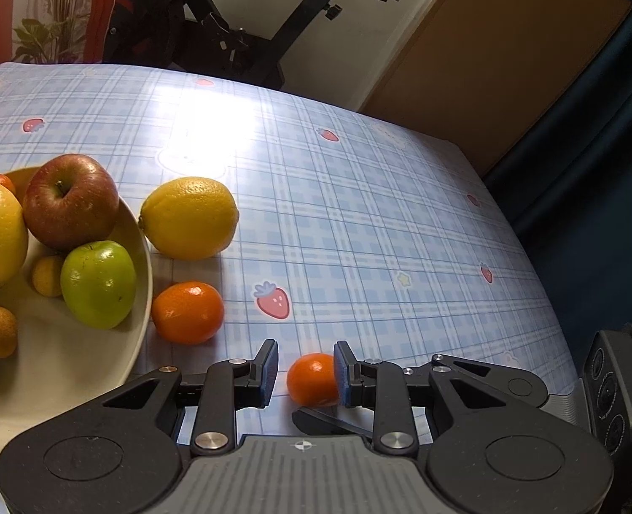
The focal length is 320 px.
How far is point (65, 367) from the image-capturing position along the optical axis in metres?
0.13

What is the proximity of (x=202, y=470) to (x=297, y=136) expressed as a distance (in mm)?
357

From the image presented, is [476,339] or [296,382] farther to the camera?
[476,339]

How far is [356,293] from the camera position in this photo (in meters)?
0.26

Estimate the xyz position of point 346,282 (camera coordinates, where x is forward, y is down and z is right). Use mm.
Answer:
(261, 21, 25)

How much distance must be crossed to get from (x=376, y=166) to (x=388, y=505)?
1.287 ft

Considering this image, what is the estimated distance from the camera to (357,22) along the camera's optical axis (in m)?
0.91

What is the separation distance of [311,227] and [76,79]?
353mm

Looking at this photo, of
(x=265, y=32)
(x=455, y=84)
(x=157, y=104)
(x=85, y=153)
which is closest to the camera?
(x=85, y=153)

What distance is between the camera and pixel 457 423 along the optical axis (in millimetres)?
62

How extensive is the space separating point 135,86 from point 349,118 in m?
0.31

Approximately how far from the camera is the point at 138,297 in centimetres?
16.0

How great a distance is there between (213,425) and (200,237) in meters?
0.14

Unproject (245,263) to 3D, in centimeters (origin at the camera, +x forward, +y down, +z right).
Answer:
(22.9, 0.4, -5.2)

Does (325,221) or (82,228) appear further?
(325,221)

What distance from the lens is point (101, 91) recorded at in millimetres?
266

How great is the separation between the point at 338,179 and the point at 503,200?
0.51 metres

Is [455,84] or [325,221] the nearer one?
[325,221]

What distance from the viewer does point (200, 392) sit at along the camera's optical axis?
8.6 centimetres

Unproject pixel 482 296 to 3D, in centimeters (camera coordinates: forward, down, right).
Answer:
(34.2, 4.5, 20.0)

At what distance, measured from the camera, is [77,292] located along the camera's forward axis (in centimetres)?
12.9

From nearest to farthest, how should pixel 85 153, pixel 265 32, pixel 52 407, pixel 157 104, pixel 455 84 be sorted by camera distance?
pixel 52 407 < pixel 85 153 < pixel 157 104 < pixel 455 84 < pixel 265 32

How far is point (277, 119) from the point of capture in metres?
0.36
